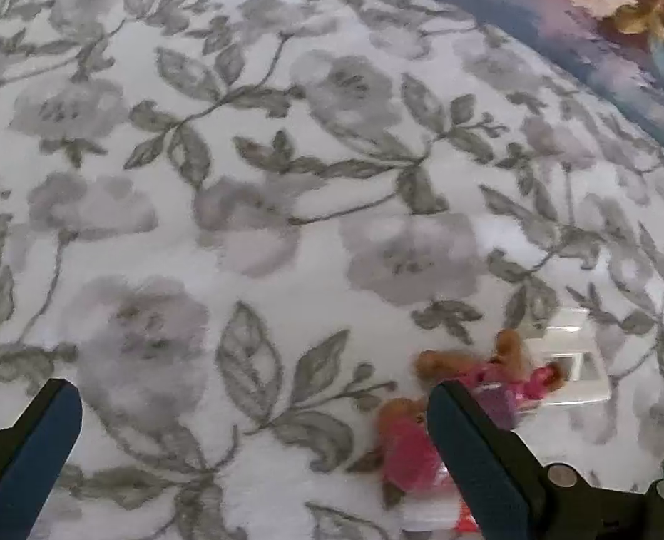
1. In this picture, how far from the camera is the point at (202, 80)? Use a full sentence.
In camera coordinates, the point at (202, 80) has a depth of 9.1 inches.
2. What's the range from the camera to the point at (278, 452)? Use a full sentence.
The distance between the lens and the point at (278, 452) is 6.6 inches.
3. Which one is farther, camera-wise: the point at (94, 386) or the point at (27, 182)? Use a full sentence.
In this photo, of the point at (94, 386) and the point at (27, 182), the more distant one is the point at (27, 182).
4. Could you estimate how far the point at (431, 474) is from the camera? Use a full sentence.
The distance from the camera to the point at (431, 474) is 5.8 inches.
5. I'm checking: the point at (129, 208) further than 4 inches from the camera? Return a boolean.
true
